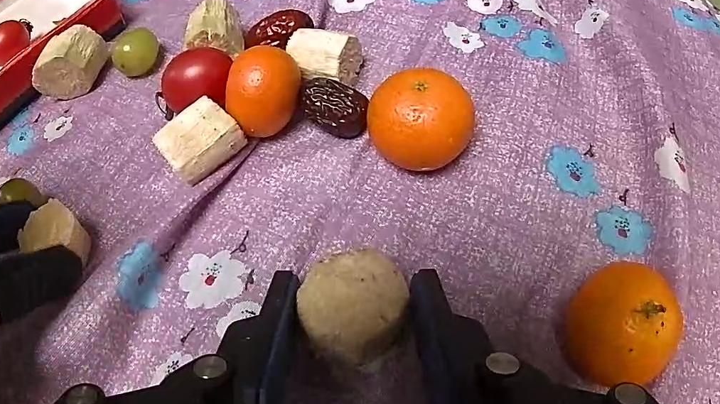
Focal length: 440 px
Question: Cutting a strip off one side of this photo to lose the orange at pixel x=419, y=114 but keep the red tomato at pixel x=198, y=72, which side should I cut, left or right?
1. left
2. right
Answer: 2.

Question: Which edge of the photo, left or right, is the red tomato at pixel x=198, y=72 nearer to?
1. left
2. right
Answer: 1.

